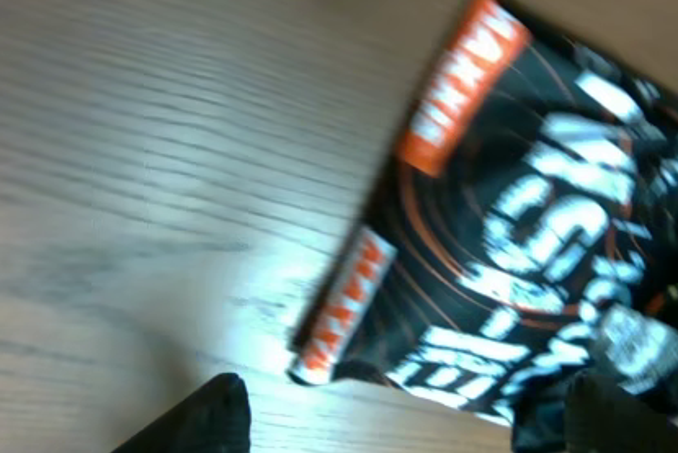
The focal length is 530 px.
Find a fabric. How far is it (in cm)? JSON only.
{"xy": [580, 237], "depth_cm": 22.2}
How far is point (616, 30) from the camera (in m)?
0.232
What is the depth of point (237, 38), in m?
0.204
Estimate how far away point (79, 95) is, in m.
0.201
